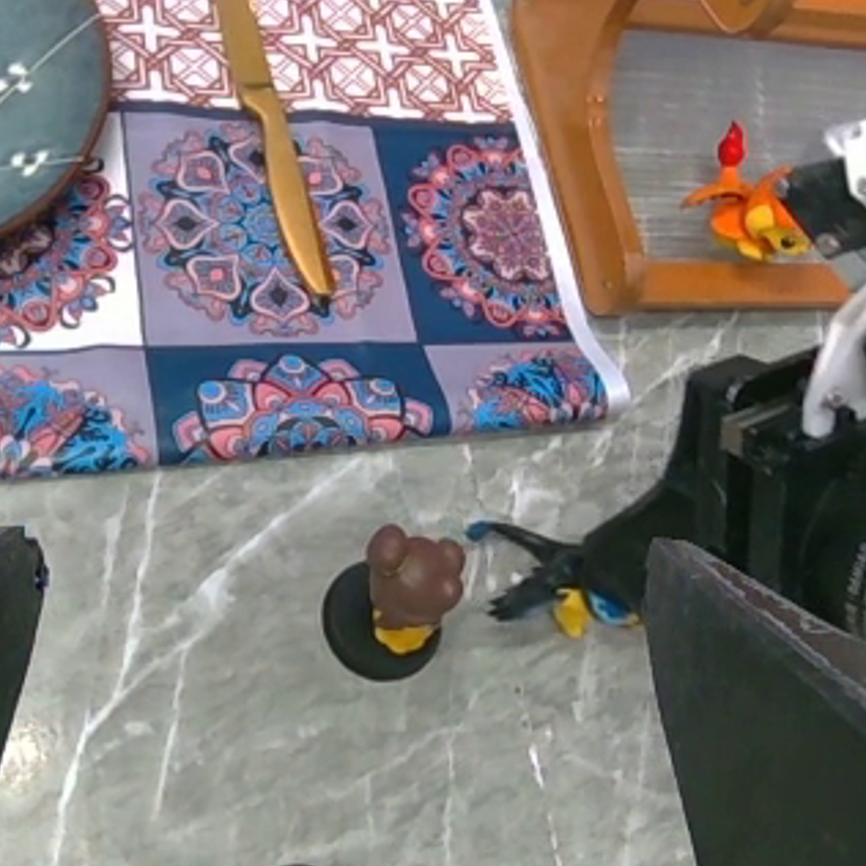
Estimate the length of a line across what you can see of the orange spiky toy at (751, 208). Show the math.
Real size ≈ 4.3 cm
Opposite edges: (725, 239), (786, 168)
Size in the image = sqrt((786 - 725)^2 + (239 - 168)^2) = 94 px
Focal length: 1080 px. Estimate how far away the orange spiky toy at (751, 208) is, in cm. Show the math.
Distance = focal length * real size / size in the image = 1080 * 4.3 / 94 = 49.4 cm
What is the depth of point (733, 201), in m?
0.49
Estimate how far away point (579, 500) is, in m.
0.46
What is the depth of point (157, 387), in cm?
41.6
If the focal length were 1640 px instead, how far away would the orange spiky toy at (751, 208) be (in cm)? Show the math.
Distance = focal length * real size / size in the image = 1640 * 4.3 / 94 = 75.0 cm
